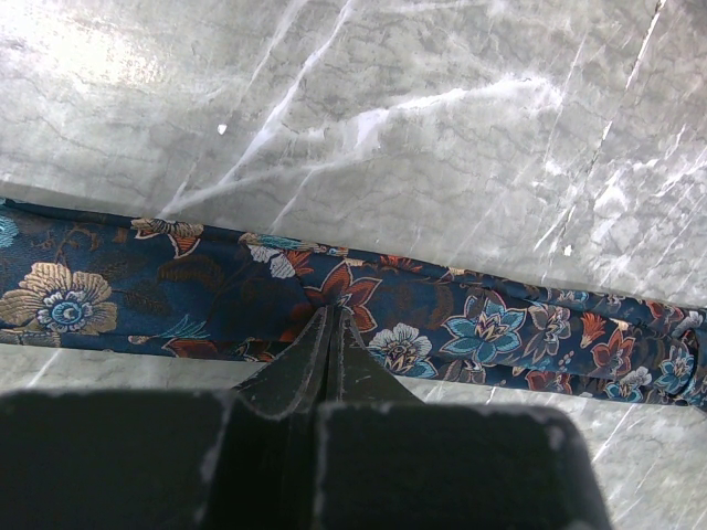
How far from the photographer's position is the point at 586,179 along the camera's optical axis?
19.7cm

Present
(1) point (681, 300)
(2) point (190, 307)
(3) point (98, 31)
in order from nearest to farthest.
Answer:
(3) point (98, 31) < (2) point (190, 307) < (1) point (681, 300)

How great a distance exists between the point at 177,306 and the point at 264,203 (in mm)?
41

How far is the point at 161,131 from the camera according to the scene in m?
0.118

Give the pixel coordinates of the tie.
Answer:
[486,331]

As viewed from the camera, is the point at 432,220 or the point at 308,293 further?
the point at 432,220

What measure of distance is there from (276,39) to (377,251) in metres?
0.076

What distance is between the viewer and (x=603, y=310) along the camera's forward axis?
21.9 cm

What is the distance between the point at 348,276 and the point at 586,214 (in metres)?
0.128

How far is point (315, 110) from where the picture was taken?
13.5cm

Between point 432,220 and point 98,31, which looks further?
point 432,220

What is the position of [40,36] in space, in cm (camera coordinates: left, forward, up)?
(7.4, 10.2, 5.5)

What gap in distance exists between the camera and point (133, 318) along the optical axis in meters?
0.124

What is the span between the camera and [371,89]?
0.463 ft

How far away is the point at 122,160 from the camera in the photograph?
4.57 inches

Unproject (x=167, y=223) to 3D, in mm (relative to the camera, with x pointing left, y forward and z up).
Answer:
(53, 125, 13)

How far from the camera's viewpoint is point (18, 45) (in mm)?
101

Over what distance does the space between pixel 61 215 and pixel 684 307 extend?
31.8 cm
